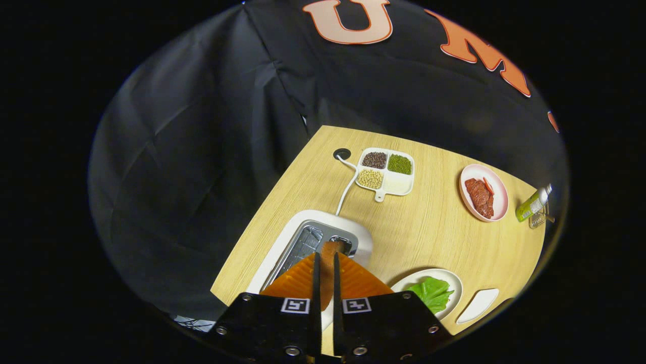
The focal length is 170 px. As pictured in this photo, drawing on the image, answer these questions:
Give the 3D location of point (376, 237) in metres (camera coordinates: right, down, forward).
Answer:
(0.109, 0.125, 0.342)

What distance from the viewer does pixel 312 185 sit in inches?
18.27

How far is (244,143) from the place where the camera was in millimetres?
728

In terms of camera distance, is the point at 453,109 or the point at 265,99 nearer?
the point at 453,109

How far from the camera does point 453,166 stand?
40.7cm

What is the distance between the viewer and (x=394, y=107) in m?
0.526

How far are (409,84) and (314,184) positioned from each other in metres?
0.504

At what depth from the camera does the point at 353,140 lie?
54.8 centimetres

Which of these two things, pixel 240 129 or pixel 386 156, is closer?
pixel 386 156

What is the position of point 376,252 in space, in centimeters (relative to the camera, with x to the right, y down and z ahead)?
(10.5, 15.6, 32.1)

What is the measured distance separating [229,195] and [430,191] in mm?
847

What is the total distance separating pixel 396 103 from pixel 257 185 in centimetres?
82.8

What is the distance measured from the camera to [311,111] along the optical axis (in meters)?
0.777

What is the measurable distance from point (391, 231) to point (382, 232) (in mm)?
20

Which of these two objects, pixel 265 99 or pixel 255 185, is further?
pixel 255 185

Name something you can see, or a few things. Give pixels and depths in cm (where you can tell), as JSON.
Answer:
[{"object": "greens", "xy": [430, 293], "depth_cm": 21.9}, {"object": "plate", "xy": [451, 278], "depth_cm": 21.8}, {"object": "wooden table", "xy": [419, 227], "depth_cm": 33.2}, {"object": "green bottle", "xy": [532, 203]}, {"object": "bread slice", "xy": [330, 248], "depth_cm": 15.4}]

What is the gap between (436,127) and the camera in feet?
1.566

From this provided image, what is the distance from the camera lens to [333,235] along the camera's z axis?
0.199 m
